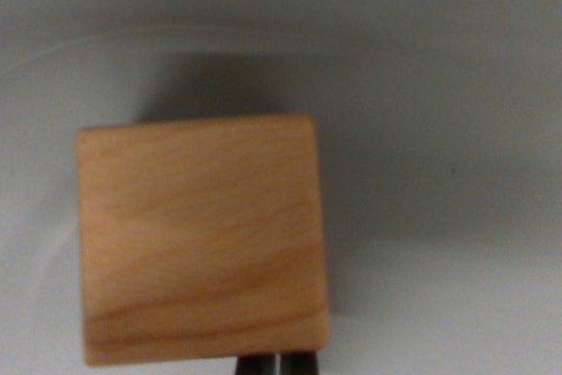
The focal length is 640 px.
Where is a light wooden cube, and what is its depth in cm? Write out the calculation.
Position in the image: (201, 215)
Opposite edges: (82, 247), (322, 230)
Apparent size = sqrt((322 - 82)^2 + (247 - 230)^2) = 241 px
Physical size: about 4.3 cm
Distance = focal length * physical size / apparent size = 640 * 4.3 / 241 = 11.4 cm
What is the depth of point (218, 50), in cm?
15.7
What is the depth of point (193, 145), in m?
0.117
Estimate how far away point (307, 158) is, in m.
0.118
